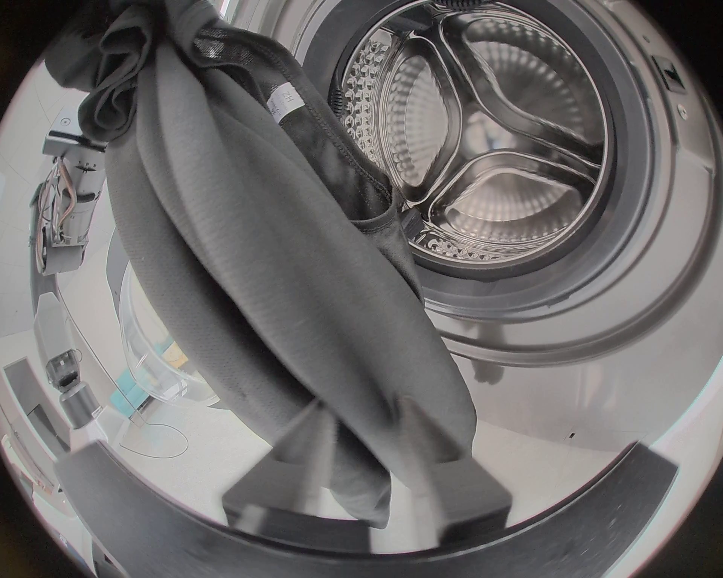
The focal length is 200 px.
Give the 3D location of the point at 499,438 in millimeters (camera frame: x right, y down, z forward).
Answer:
(257, 281, 261)

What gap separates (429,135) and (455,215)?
0.611ft

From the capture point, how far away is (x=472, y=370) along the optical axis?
23.0 cm

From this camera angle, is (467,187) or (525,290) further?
(467,187)

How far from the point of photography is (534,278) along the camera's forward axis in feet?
0.44

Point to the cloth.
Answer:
(286, 301)

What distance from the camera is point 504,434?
0.26 m

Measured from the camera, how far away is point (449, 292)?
20.3cm

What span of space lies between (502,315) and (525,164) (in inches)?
12.11

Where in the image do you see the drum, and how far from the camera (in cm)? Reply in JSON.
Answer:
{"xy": [490, 143], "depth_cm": 26.3}

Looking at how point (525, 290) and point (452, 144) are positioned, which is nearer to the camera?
point (525, 290)

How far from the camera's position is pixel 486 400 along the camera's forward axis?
251 millimetres

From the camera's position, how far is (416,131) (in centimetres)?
33.8

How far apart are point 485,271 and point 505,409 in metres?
0.23

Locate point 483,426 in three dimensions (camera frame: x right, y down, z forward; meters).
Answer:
(0.242, 0.275, 0.300)

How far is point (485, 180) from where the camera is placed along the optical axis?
1.052 feet

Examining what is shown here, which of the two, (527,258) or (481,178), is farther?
(481,178)

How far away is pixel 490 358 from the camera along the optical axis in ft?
0.64

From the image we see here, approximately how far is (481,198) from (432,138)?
0.525 ft
